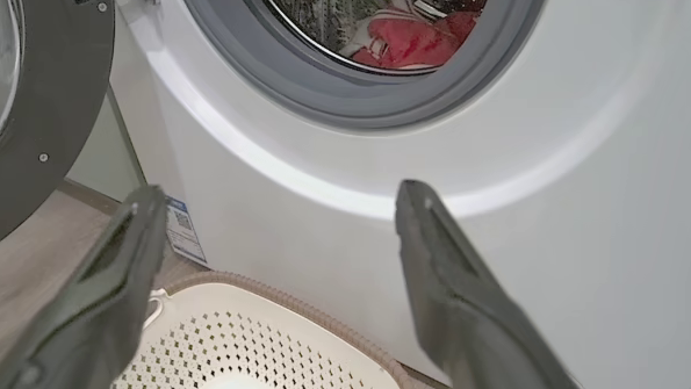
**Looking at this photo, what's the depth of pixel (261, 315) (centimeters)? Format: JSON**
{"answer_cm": 59.8}

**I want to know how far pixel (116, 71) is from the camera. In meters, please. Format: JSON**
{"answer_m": 0.599}

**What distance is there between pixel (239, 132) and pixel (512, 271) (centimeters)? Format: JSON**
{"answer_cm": 27.9}

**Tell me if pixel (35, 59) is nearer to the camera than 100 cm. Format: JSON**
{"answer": true}

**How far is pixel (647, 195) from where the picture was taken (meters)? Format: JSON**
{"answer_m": 0.364}

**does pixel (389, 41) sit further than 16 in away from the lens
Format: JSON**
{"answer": true}

